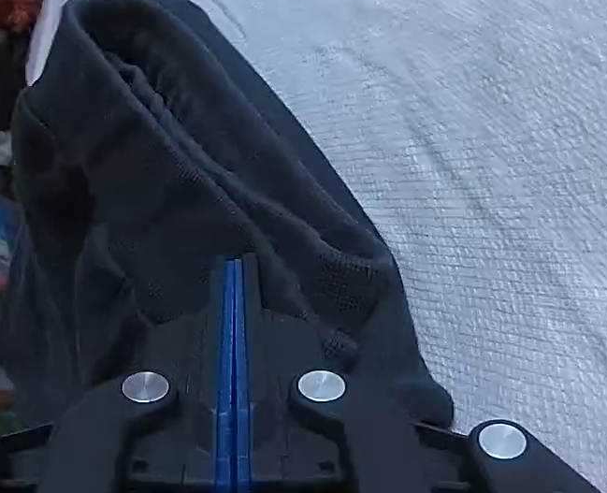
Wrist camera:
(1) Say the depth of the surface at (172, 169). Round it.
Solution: I'd say 14 cm.
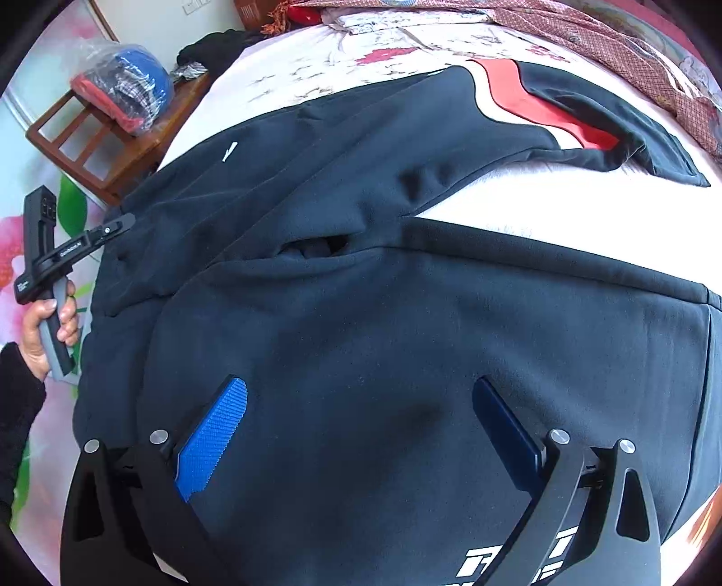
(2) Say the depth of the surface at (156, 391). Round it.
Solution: I'd say 13 cm.
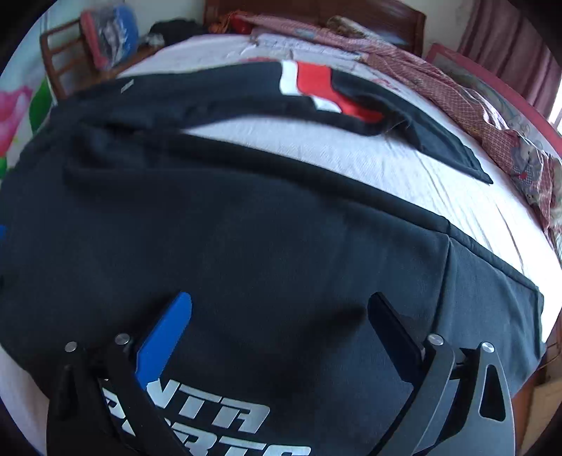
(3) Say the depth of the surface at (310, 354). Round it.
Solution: I'd say 10 cm.
